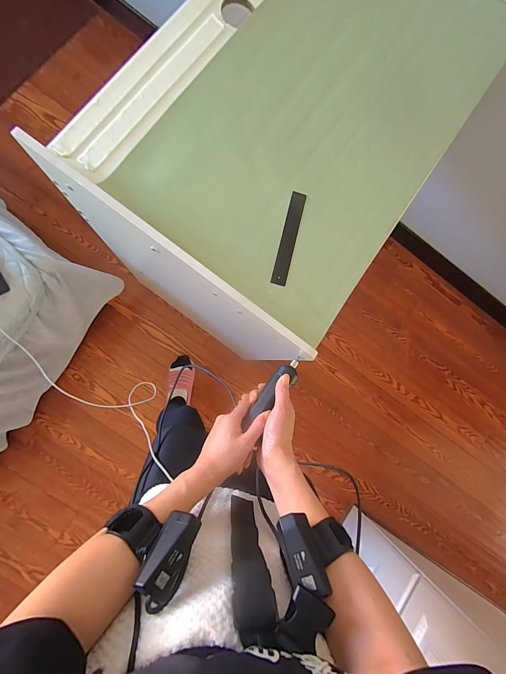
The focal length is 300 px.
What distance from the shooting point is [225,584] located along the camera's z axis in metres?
0.29

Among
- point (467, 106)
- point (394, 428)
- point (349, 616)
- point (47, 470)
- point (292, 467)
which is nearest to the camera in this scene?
point (349, 616)

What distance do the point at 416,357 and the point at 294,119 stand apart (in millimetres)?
1099

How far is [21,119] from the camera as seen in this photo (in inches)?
44.22

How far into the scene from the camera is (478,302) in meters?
1.33

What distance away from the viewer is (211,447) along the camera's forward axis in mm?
397

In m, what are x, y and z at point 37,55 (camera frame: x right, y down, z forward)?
(-0.896, -1.170, 1.258)

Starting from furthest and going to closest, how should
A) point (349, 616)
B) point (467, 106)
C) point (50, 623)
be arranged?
point (467, 106) → point (349, 616) → point (50, 623)

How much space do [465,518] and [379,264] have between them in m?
1.13

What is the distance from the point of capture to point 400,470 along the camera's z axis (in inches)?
49.18

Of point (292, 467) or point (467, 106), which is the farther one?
point (467, 106)

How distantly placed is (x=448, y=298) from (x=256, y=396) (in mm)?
1258

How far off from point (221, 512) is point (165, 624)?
0.479 feet

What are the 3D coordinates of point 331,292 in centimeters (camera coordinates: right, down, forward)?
(12.4, -7.1, 48.1)

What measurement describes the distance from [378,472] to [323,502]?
258 mm

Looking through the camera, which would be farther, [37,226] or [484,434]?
[484,434]

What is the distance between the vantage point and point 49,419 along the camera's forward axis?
3.498 ft

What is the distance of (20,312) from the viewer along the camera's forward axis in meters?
0.68

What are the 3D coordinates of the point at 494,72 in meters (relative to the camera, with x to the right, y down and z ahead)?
(0.447, -0.490, 0.560)

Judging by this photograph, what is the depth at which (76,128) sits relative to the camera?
1.472 ft

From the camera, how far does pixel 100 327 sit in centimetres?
111.6

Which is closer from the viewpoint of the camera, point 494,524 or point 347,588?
point 347,588
